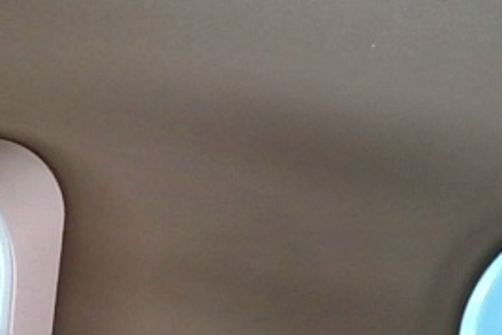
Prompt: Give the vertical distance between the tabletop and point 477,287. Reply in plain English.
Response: It's 18 mm up.

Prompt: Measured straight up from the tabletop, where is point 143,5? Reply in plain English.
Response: Its height is 0 mm.

